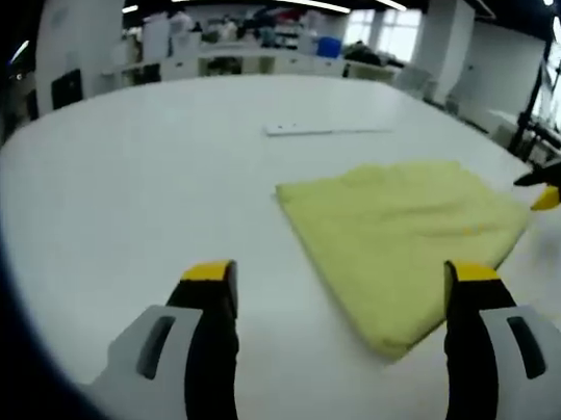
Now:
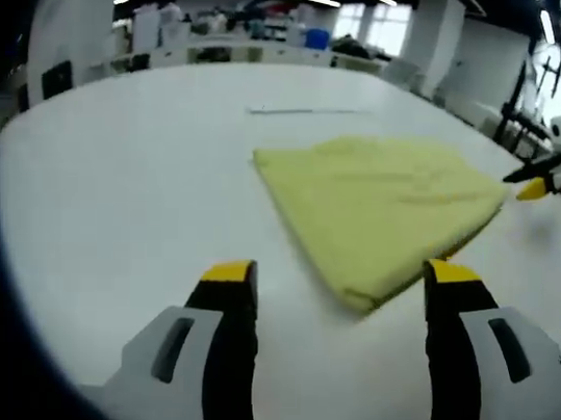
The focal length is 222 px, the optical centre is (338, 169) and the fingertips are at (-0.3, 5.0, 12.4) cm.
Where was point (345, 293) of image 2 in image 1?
[383, 344]
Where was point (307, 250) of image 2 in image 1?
[339, 297]
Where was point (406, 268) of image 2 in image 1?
[435, 312]
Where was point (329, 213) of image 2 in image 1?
[359, 256]
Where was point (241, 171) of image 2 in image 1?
[263, 205]
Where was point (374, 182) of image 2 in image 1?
[400, 217]
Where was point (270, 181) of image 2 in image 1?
[294, 218]
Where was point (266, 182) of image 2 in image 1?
[291, 219]
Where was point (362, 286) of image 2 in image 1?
[397, 336]
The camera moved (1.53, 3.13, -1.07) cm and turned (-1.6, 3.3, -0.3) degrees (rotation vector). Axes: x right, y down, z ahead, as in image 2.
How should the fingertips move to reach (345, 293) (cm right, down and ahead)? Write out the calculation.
In image 1: (383, 344)
Lens distortion: too large to triangulate
Depth by eye ~ 13.0 cm
Right of the camera ~ 0.5 cm
Down from the camera ~ 8.2 cm
Offset = (right, down, depth) - fingertips = (0.5, 8.2, 13.0) - (-0.3, 5.0, 12.4) = (0.8, 3.2, 0.6) cm
Between the fingers? no
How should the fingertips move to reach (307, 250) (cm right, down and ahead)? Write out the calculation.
In image 1: (339, 297)
Lens distortion: too large to triangulate
Depth by eye ~ 15.9 cm
Right of the camera ~ -2.3 cm
Down from the camera ~ 6.1 cm
Offset = (right, down, depth) - fingertips = (-2.3, 6.1, 15.9) - (-0.3, 5.0, 12.4) = (-2.0, 1.1, 3.5) cm
Between the fingers? no
